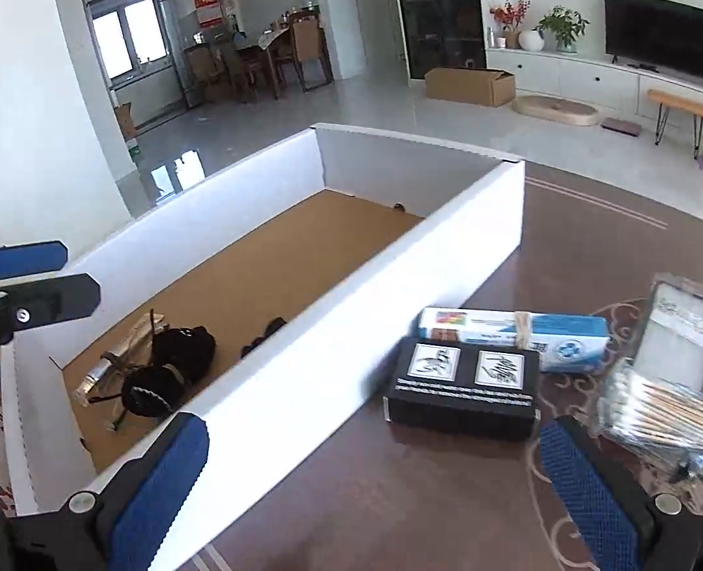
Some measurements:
### How far do you reckon the cotton-swab bag seen at (676, 415) is from point (39, 193) in cm?
194.4 centimetres

### Point (393, 32) farther than the cotton-swab bag seen at (676, 415) by in cm?
279.9 centimetres

### How far apart, point to point, are the white tray seen at (365, 305) and the black box seen at (462, 386) in cm?
8.6 centimetres

### More than 40 centimetres between the camera and point (231, 393)? True or false?
false

### how far away is the white tray seen at (365, 305) from the camera in this shot
Give it in cm.
25.2 centimetres

### Range to the black box seen at (462, 386) in cm?
25.5 centimetres

